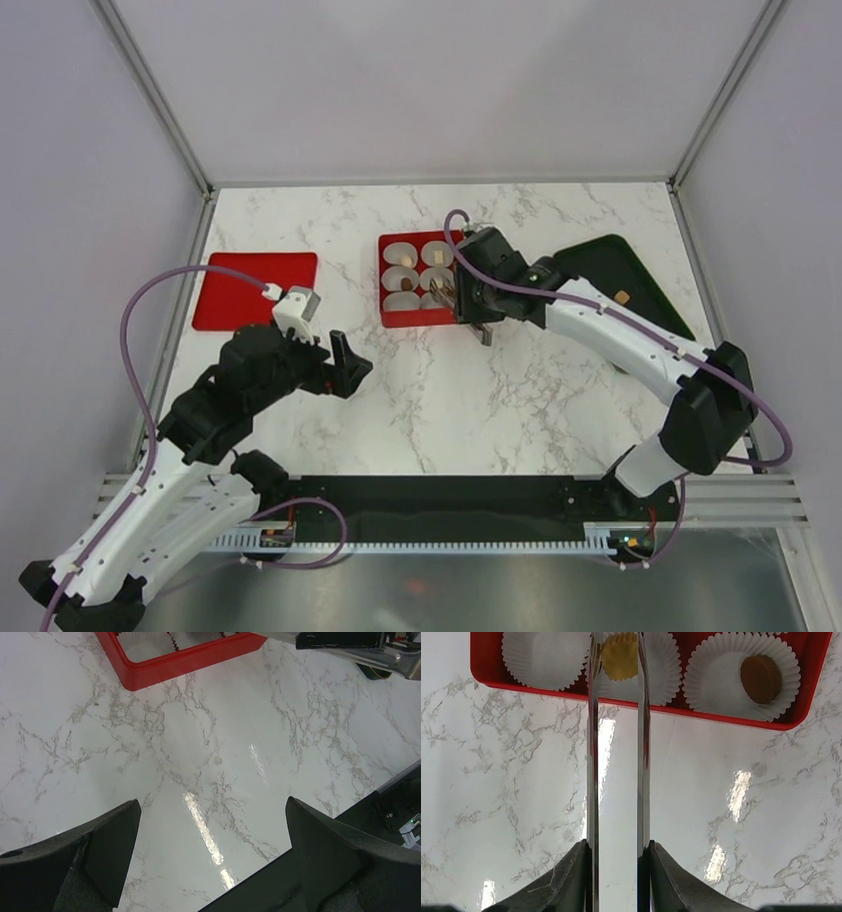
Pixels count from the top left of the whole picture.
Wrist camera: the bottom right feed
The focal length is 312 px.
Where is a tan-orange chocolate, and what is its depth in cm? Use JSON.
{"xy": [619, 657], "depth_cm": 15.9}
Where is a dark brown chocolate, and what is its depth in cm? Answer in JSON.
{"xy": [760, 679], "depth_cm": 23.2}
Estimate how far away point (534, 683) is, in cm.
27.8
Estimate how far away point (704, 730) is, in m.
0.27
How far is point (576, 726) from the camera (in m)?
0.29
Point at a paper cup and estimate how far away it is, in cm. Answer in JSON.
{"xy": [661, 666], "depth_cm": 25.0}
